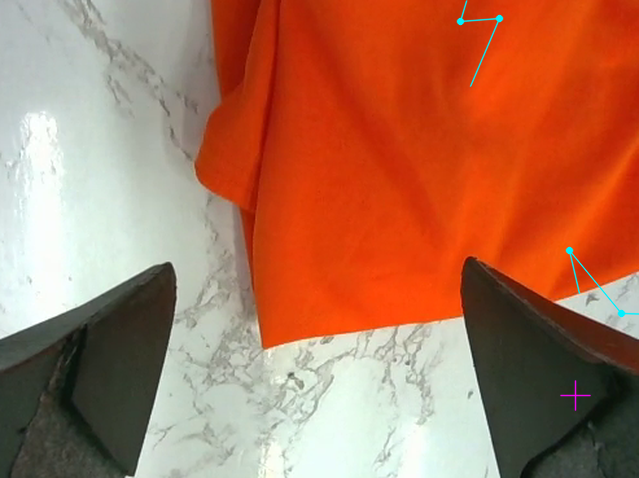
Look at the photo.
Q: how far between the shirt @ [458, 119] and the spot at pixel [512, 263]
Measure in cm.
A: 8.2 cm
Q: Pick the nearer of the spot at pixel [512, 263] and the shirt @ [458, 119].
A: the shirt @ [458, 119]
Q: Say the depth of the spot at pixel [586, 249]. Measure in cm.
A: 27.1 cm
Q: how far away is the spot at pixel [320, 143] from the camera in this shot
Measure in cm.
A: 20.9 cm
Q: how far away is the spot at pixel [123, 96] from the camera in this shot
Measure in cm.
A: 21.1 cm
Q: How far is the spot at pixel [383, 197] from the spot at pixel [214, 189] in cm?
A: 7.3 cm
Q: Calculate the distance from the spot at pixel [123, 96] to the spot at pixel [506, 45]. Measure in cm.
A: 16.4 cm
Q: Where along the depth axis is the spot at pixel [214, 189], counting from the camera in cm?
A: 21.8 cm
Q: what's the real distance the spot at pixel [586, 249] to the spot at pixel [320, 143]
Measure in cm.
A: 16.2 cm
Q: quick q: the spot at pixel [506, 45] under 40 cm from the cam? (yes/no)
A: yes
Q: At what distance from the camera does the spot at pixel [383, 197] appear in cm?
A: 22.4 cm
